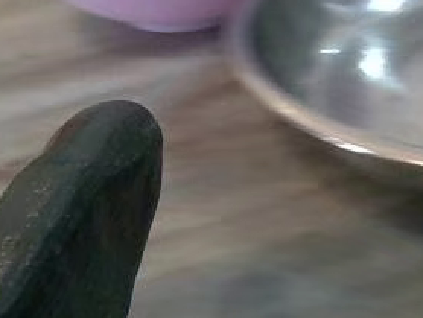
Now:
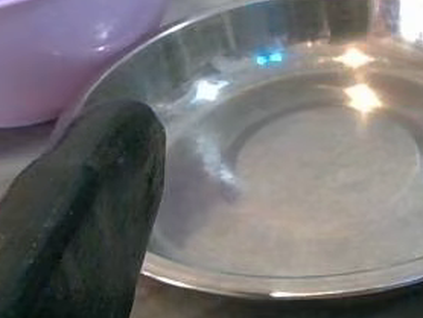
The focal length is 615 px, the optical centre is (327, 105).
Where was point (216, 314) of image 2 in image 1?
[394, 213]
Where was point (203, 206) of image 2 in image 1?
[370, 110]
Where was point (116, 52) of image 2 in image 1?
out of view
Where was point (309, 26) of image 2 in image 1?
out of view
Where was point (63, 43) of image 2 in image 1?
out of view
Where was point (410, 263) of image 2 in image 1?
out of view
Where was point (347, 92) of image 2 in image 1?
out of view
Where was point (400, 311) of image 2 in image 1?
out of view
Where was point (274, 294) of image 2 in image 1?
out of view
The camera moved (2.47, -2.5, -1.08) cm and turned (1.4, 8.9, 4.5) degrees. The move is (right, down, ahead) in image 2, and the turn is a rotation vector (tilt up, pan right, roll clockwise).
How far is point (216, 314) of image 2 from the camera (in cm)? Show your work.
Match in image 1: (394, 213)
Lens distortion: small
Corrected for the turn = (394, 213) rotated by (-1.4, -8.9, -4.5) degrees = (307, 226)
Parallax in x = 307 − 216 = 91 px
Pixels from centre = 307 − 327 = -20 px
Depth = (focal length × move right − pixels from centre × move ahead) / parallax = (615 × 2.47 − (-20) × (-1.08)) / 91 = (1519.05 − 21.6) / 91 = 1497.45 / 91 = 16.5 cm
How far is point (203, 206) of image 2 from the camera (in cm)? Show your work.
Match in image 1: (370, 110)
Lens distortion: small
Corrected for the turn = (370, 110) rotated by (-1.4, -8.9, -4.5) degrees = (275, 125)
Parallax in y = 125 − 206 = -81 px
Pixels from centre = 125 − 105 = 20 px
Depth = (focal length × move down − pixels from centre × move ahead) / parallax = (615 × (-2.5) − 20 × (-1.08)) / (-81) = (-1537.5 − (-21.6)) / (-81) = -1515.9 / (-81) = 18.7 cm
